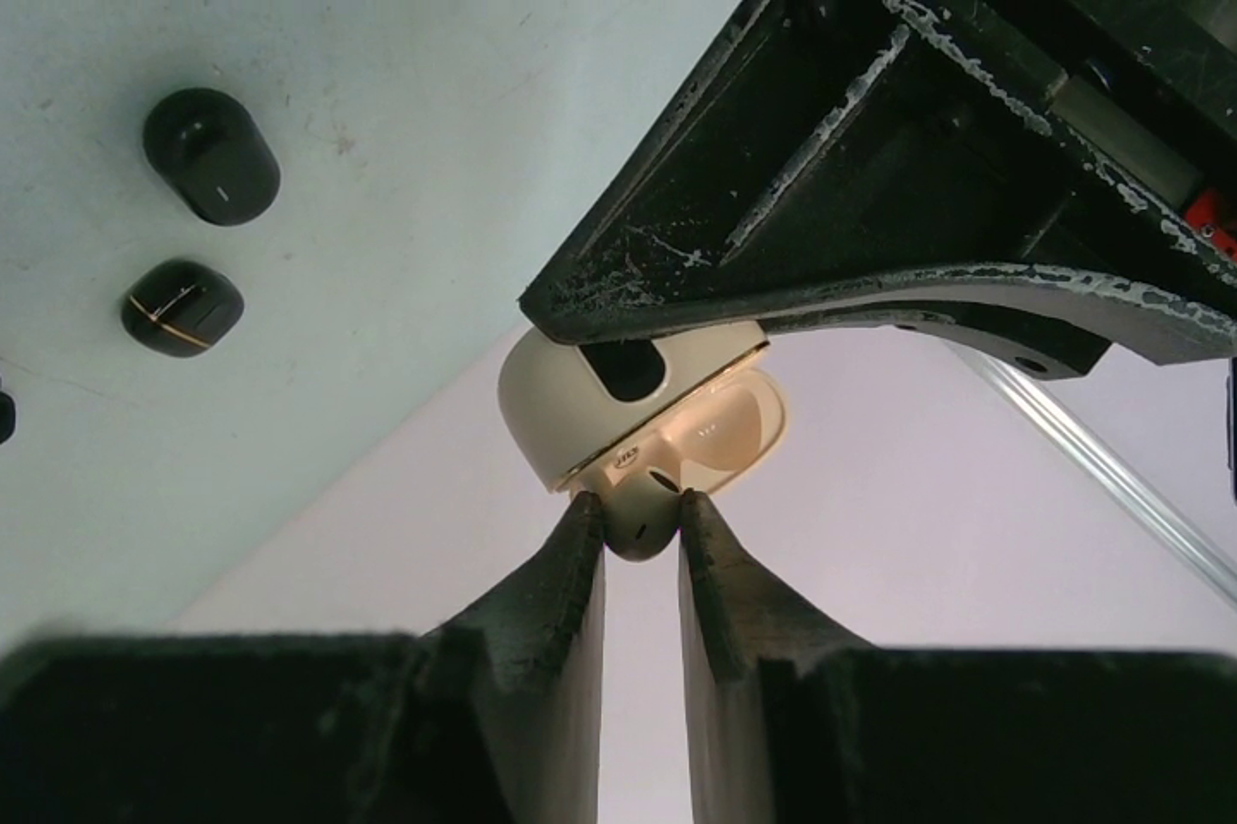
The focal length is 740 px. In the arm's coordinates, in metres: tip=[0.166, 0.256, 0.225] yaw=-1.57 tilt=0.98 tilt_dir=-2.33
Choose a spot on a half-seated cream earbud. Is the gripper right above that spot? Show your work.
Half-seated cream earbud: at (660, 445)
Where the gripper would land: (516, 387)
Error right in the picture ≈ 0.011 m
Error up in the picture ≈ 0.000 m
Picture right, in the arm's axes = (cos(yaw), sin(yaw)) = (cos(-1.57), sin(-1.57)) = (0.001, -1.000)
Picture up, in the arm's axes = (-sin(yaw), cos(yaw)) = (1.000, 0.001)
Move = error right × picture right + error up × picture up = 0.011 × (0.001, -1.000) + 0.000 × (1.000, 0.001) = (0.000, -0.011) m
Target = tip + move = (0.166, 0.256) + (0.000, -0.011) = (0.166, 0.245) m
Distance to move = √(0.000² + (-0.011)²) = 0.011 m
Lined up (within 0.02 m)? 0.011 < 0.02, so yes
